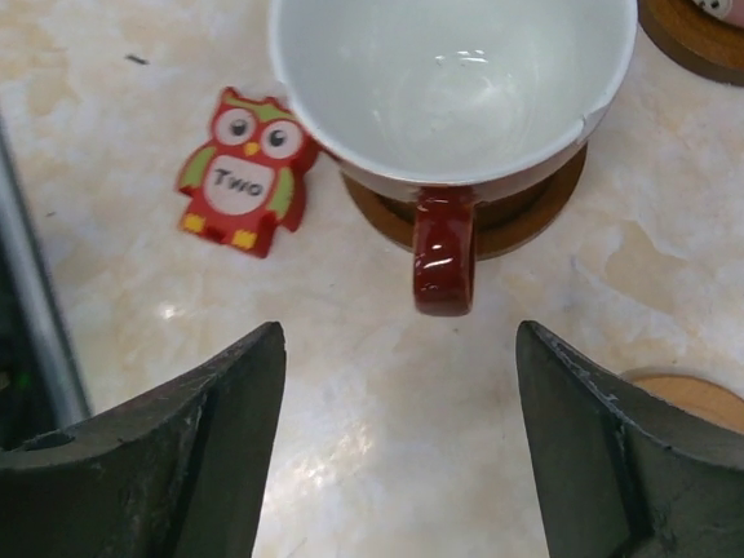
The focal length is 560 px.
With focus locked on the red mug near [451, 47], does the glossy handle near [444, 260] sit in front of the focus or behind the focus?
in front of the focus
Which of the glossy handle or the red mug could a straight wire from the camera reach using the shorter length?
the glossy handle
